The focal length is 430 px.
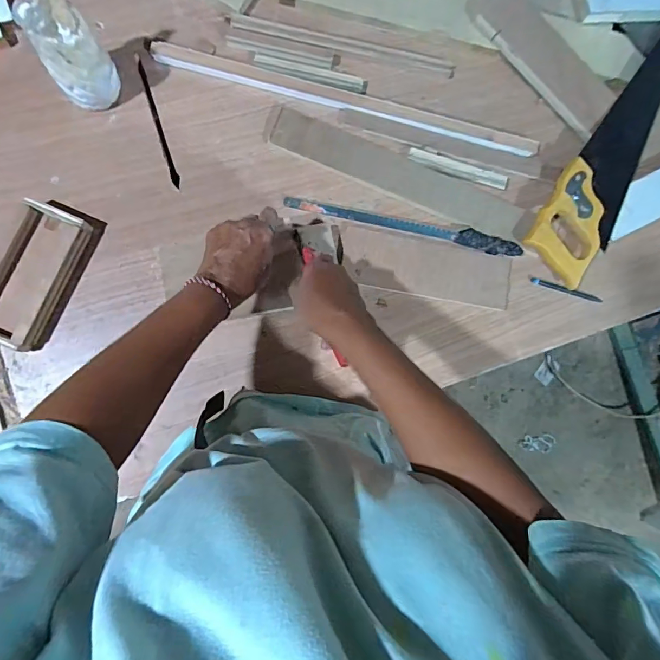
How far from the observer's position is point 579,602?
0.191 metres

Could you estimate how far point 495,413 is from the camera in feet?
4.409

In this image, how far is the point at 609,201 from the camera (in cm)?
58.3

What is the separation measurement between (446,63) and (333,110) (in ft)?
0.572

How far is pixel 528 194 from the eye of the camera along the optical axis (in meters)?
0.582

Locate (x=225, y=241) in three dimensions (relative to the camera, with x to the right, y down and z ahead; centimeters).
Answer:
(-10.0, -8.4, 41.5)

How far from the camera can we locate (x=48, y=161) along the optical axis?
51.7 centimetres

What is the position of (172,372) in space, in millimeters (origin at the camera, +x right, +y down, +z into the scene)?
(-124, 33, 341)

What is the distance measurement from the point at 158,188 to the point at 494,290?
1.459 ft

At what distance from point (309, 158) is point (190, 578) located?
0.492m

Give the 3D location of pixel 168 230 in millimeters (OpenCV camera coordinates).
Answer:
(-197, -121, 529)

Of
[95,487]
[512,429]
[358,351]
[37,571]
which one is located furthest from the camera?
[512,429]

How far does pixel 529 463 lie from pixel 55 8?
58.89 inches

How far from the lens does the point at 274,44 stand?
0.557 metres

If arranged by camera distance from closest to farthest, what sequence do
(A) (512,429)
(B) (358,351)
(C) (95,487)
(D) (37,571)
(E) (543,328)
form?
(D) (37,571), (C) (95,487), (B) (358,351), (E) (543,328), (A) (512,429)

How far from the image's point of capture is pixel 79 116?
1.710 feet

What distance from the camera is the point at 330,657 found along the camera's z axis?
6.08 inches

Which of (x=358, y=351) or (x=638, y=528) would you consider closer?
(x=358, y=351)

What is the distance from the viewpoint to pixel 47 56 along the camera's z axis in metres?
0.447

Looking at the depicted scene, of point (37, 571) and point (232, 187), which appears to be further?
point (232, 187)

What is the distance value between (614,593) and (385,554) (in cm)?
9.9

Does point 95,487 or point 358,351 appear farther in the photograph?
point 358,351

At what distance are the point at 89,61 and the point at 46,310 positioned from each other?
0.271 m
